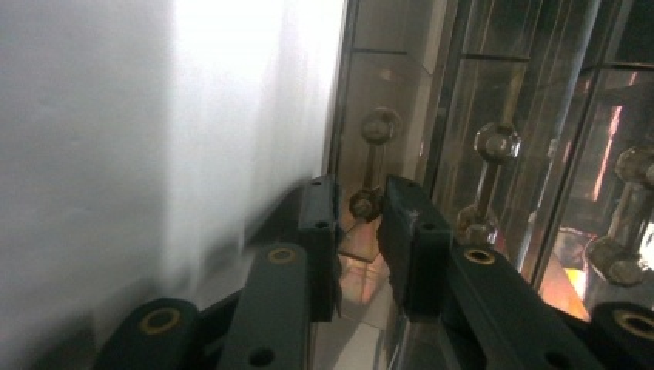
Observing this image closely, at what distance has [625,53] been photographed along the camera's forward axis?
8.0 centimetres

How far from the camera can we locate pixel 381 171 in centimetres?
9.8

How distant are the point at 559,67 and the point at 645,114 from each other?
0.025 metres

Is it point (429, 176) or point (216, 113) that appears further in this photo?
point (429, 176)

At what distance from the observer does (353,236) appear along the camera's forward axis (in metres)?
0.101

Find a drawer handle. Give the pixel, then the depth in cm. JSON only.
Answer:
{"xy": [369, 165], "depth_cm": 9.9}

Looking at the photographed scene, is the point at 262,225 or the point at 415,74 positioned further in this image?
the point at 415,74

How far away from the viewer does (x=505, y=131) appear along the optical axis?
0.098 metres

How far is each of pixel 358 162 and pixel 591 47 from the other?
0.068 m

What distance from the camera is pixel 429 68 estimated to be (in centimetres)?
10.4

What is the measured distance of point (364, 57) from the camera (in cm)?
10.4

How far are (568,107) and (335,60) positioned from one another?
0.067 m

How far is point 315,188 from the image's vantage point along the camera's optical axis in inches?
3.53

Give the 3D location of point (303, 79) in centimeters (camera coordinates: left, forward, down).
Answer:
(0.7, 9.5, -3.0)

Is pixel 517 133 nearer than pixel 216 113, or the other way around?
pixel 216 113

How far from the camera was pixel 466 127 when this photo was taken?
0.102 metres

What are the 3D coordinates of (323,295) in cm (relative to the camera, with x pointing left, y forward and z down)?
(0.1, 7.4, 2.4)

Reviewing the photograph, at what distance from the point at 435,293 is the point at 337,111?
5.6 centimetres
